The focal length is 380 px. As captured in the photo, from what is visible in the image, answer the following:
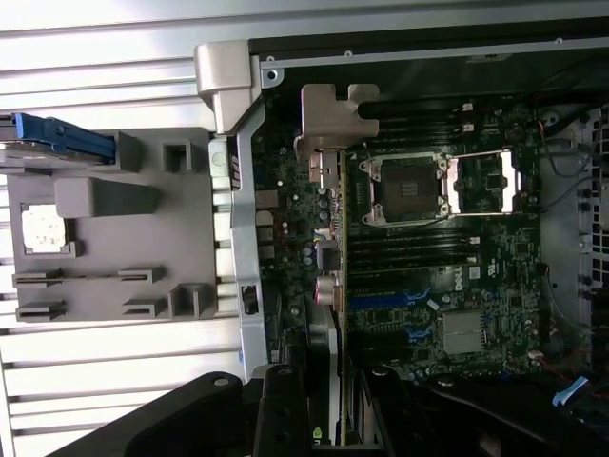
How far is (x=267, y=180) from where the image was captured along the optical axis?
0.391 m

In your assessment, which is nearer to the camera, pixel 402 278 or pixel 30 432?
pixel 402 278

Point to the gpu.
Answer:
(333, 210)

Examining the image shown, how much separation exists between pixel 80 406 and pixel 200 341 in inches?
6.33

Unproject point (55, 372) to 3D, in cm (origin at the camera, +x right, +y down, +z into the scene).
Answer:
(-28.5, 16.0, 42.6)

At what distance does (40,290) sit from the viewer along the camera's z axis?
40.8cm

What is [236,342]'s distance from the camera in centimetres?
42.6

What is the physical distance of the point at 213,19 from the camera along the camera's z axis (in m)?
0.394

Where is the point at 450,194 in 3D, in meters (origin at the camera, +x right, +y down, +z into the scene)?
(0.153, -0.040, 0.388)

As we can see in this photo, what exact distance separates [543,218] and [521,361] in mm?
161

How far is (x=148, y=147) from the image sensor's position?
40.0 cm

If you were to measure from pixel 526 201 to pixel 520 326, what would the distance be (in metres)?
0.138

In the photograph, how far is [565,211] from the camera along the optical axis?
0.415 meters

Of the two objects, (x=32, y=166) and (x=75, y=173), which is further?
(x=75, y=173)

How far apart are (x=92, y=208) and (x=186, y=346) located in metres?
0.216

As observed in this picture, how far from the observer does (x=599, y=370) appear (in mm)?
365

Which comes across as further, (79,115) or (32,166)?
(79,115)

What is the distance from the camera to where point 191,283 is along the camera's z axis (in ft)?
1.355
